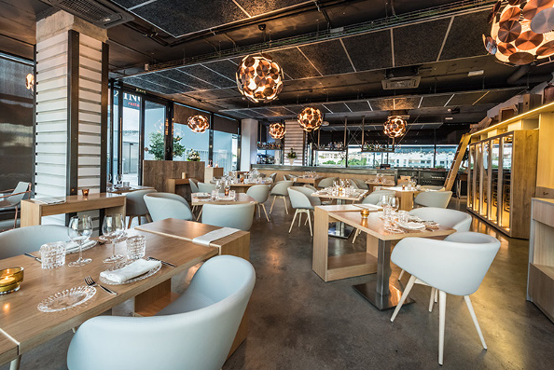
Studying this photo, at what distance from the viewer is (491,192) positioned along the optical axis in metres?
6.54

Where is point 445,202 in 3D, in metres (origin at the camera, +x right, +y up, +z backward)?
(3.66, -0.38, -5.55)

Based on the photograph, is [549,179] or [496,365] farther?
[549,179]

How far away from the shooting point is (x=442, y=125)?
13.9 meters

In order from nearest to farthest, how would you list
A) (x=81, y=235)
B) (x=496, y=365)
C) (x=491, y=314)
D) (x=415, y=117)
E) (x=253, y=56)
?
(x=81, y=235) → (x=496, y=365) → (x=491, y=314) → (x=253, y=56) → (x=415, y=117)

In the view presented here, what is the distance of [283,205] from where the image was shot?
28.6 ft

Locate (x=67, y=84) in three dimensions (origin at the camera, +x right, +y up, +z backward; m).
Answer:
(-3.23, 1.56, -3.91)

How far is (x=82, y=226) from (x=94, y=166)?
342 cm

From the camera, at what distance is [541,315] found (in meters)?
2.57

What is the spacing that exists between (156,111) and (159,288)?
8750 mm

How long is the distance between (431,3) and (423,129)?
12401mm

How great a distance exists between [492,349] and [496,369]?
243 millimetres

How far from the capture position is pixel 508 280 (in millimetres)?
3348

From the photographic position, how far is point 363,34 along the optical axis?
4.01 m

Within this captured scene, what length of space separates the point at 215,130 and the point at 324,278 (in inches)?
409

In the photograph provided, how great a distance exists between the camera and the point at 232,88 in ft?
24.3

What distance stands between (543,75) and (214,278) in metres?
8.72

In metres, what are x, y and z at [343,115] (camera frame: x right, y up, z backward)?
(3.11, 3.27, -11.89)

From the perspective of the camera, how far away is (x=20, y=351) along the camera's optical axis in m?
0.80

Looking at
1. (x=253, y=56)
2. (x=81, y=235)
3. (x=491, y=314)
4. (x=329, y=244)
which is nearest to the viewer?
(x=81, y=235)

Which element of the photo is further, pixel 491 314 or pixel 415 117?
pixel 415 117

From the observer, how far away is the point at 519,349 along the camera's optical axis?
2090 mm

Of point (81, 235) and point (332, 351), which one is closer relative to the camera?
point (81, 235)
